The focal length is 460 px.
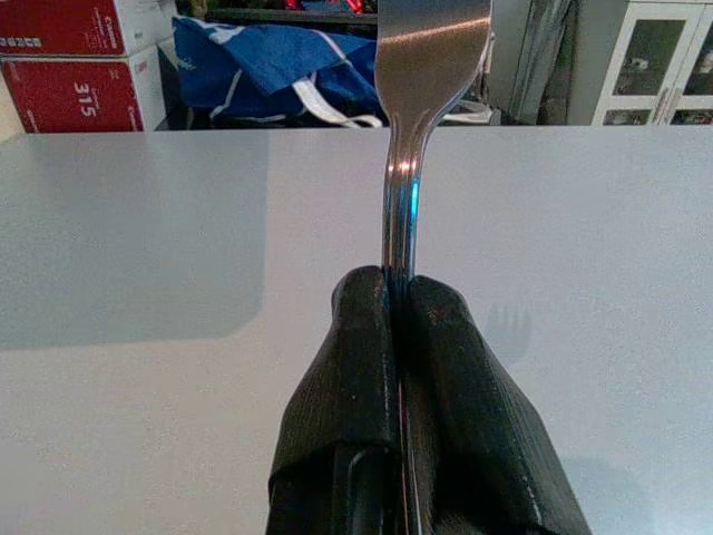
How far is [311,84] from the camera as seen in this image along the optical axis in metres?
0.73

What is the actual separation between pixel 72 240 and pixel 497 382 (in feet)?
1.38

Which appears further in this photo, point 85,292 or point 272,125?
point 272,125

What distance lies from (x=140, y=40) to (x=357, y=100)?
1.112ft

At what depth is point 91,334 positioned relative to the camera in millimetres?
293

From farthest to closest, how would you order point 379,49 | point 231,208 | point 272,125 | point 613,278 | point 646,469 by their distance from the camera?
point 272,125
point 231,208
point 613,278
point 646,469
point 379,49

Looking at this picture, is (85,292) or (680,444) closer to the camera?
(680,444)

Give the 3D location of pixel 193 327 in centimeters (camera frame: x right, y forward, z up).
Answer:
(-11.2, 30.3, -4.1)

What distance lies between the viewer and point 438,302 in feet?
0.28

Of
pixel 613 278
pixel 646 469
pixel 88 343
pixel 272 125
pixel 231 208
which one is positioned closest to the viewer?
pixel 646 469

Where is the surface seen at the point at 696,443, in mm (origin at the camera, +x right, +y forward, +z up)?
(184, 246, -97)

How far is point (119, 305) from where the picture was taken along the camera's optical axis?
0.32m

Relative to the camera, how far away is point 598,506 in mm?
217

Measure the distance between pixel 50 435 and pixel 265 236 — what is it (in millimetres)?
219

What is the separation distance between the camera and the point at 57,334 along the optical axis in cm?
29.2

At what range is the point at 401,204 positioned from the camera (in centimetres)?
10.6

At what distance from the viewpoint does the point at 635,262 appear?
0.39m

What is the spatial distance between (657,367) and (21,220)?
0.53 m

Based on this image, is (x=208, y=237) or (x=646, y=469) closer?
(x=646, y=469)

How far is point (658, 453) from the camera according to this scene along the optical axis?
0.24 m

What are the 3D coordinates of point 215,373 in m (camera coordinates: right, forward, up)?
(-0.087, 0.271, -0.065)

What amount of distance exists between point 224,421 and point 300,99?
0.59m

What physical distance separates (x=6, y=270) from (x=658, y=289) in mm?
513
